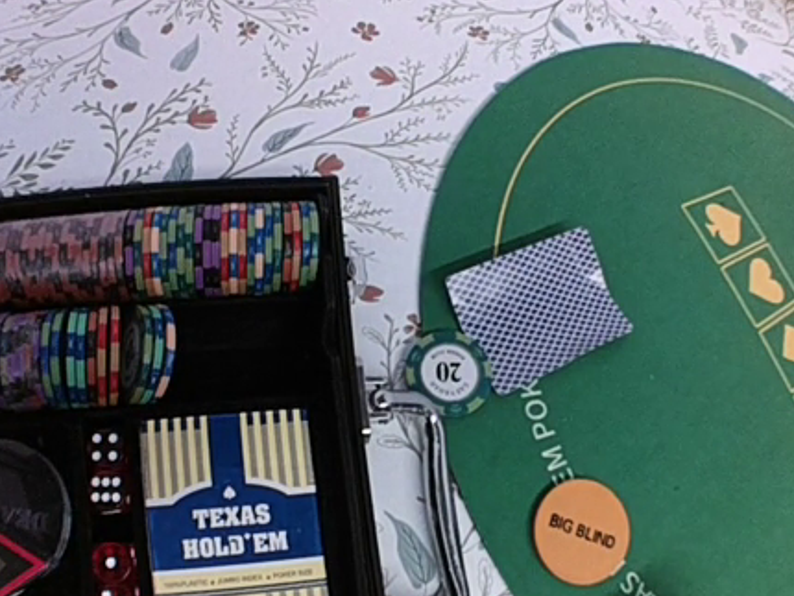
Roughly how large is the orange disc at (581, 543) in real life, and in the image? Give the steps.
Physical size ≈ 5.0 cm
Edges: (581, 478), (581, 585)
Size in the image = 585 - 478 = 107 px
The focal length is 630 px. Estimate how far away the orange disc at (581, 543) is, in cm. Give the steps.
Depth = focal length × physical size / size in the image = 630 × 5.0 / 107 = 29.4 cm
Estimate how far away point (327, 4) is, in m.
0.34
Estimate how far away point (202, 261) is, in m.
0.23
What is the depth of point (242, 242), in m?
0.23
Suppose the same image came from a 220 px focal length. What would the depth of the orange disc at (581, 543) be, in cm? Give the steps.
Depth = focal length × physical size / size in the image = 220 × 5.0 / 107 = 10.3 cm
